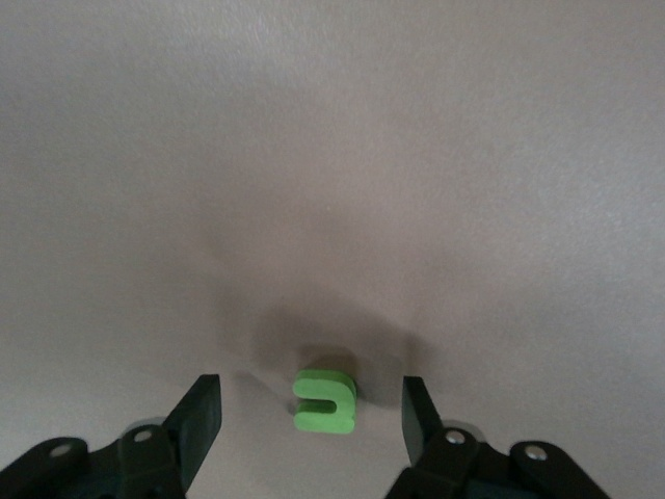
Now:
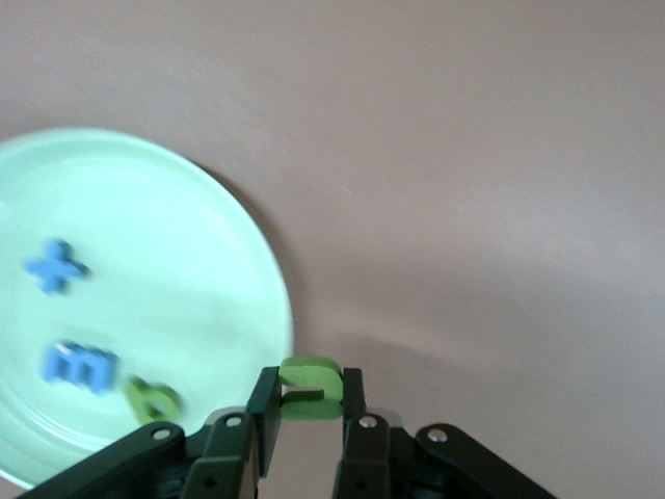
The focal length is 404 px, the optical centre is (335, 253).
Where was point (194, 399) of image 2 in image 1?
out of view
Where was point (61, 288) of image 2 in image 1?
out of view
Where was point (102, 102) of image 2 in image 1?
out of view
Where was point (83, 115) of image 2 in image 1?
out of view
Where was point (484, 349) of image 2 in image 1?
out of view
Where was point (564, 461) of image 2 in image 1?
[485, 62]
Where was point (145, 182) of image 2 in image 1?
out of view
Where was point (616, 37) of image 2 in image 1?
out of view
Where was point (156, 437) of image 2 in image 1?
on the gripper
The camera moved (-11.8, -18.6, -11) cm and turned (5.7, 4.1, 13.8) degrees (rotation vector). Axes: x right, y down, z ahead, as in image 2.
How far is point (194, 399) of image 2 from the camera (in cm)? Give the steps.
Same point in image 1: out of view, so can't triangulate
Depth: about 23.5 cm
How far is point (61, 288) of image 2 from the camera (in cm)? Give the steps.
Same point in image 1: out of view, so can't triangulate
Depth: about 22.6 cm
